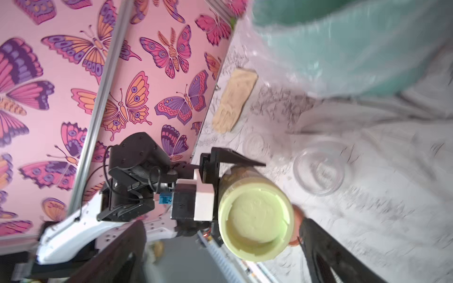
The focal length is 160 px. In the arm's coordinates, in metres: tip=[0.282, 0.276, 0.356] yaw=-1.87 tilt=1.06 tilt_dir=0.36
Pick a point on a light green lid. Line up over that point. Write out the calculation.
Light green lid: at (255, 208)
Going straight down, the gripper lands at: (291, 215)
Gap right in the picture ~ -0.028 m
Gap up in the picture ~ 0.004 m
Picture right, in the arm's axes = (cos(yaw), sin(yaw)) = (cos(-1.87), sin(-1.87)) = (-0.295, -0.956)
Picture up, in the arm's axes = (-sin(yaw), cos(yaw)) = (0.956, -0.295)
Move = gap right * picture right + gap up * picture up = -0.028 * (-0.295, -0.956) + 0.004 * (0.956, -0.295) = (0.012, 0.026) m
Target = tip + move = (0.282, 0.276) + (0.012, 0.026) = (0.294, 0.302) m
Length of the move = sqrt(0.012**2 + 0.026**2) = 0.029 m
Lined up already (within 0.02 m)? 0.029 >= 0.02, so no
